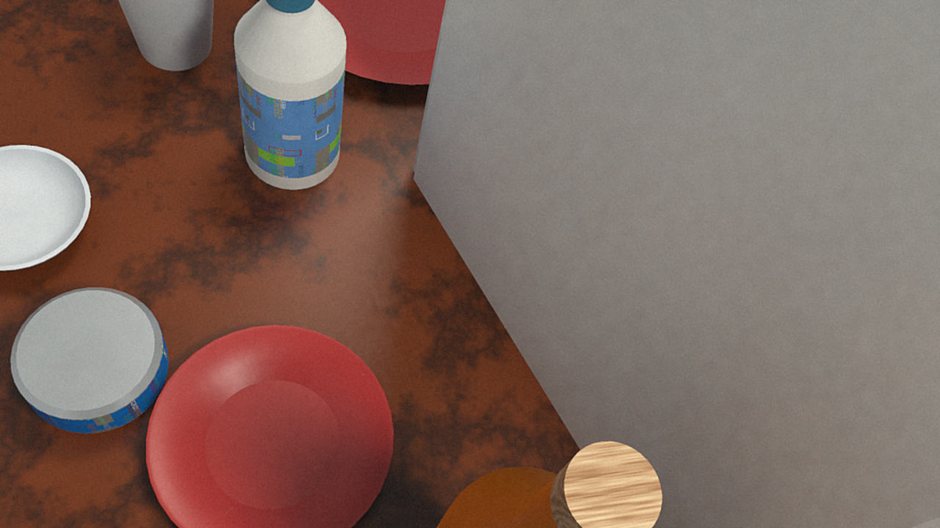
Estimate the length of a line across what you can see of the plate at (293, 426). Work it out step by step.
Actual size ≈ 14.5 cm
Endpoints: (148, 426), (392, 426)
Apparent size = 392 - 148 = 244 px
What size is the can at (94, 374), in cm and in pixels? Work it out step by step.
Actual size ≈ 8.8 cm
Endpoints: (65, 292), (113, 428)
Apparent size = sqrt((113 - 65)^2 + (428 - 292)^2) = 144 px
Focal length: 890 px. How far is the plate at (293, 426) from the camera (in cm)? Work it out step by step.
Depth = focal length * actual size / apparent size = 890 * 14.5 / 244 = 52.9 cm
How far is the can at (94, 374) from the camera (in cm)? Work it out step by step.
Depth = focal length * actual size / apparent size = 890 * 8.8 / 144 = 54.4 cm
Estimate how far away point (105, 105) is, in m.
0.648
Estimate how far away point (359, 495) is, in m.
0.532
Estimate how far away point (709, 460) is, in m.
0.447
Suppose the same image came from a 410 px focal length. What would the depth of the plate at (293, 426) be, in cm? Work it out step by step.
Depth = focal length * actual size / apparent size = 410 * 14.5 / 244 = 24.4 cm
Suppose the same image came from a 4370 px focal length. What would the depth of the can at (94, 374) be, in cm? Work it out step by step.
Depth = focal length * actual size / apparent size = 4370 * 8.8 / 144 = 267.1 cm
